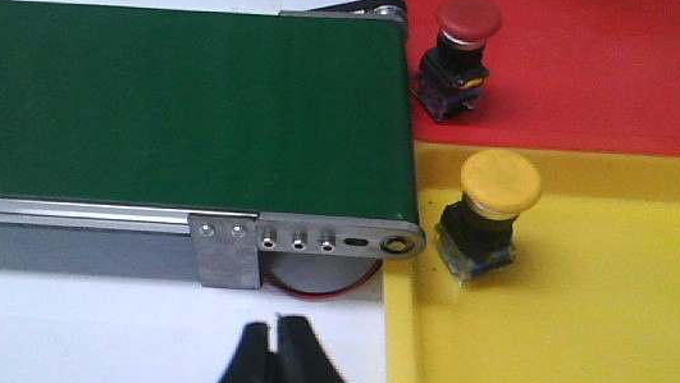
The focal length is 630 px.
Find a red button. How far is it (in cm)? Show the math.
Position in the image: (469, 18)
Opposite edges: (437, 17), (501, 17)
Apparent span = 501 - 437 = 64 px
Actual span ~ 3.6 cm
Depth = focal length * actual span / apparent span = 630 * 3.6 / 64 = 35.4 cm
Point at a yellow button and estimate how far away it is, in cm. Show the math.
Position in the image: (500, 179)
Opposite edges: (465, 192), (538, 172)
Apparent span = sqrt((538 - 465)**2 + (192 - 172)**2) = 76 px
Actual span ~ 3.6 cm
Depth = focal length * actual span / apparent span = 630 * 3.6 / 76 = 29.8 cm
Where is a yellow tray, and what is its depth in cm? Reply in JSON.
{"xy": [537, 374], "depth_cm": 32.3}
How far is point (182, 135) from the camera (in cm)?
32.9
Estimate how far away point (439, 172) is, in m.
0.385
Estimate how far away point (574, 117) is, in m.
0.423
